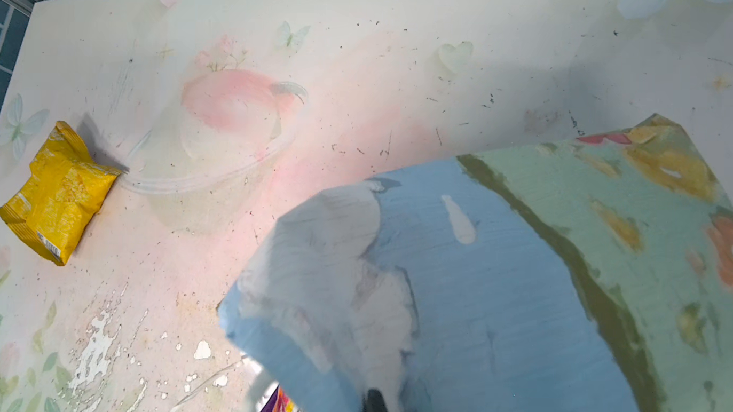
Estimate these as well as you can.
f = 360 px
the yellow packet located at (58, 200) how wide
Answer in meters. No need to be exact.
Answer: 0.09 meters.
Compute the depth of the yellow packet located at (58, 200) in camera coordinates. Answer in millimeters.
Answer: 435 millimeters.
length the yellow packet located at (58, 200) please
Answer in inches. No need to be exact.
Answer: 5 inches.
